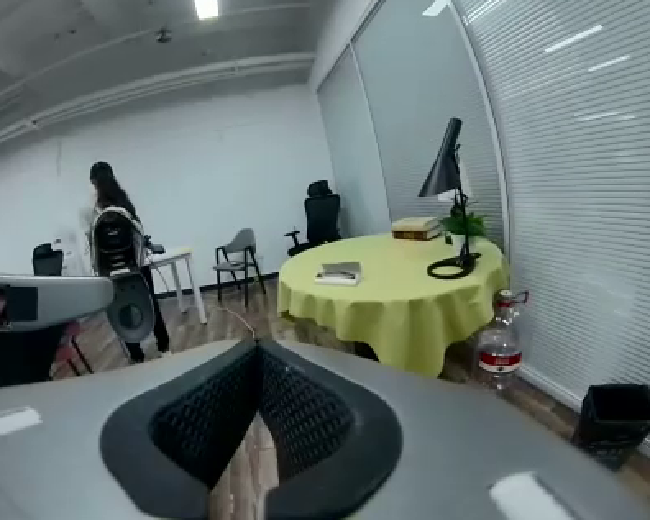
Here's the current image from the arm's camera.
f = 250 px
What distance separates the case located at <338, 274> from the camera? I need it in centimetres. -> 96.0 centimetres
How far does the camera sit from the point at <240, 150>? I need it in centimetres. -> 282.3 centimetres
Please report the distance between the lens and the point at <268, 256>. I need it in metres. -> 3.197 metres
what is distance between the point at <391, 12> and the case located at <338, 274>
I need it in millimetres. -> 1784 millimetres
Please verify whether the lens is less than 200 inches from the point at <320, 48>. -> yep
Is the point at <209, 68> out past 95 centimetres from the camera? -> yep
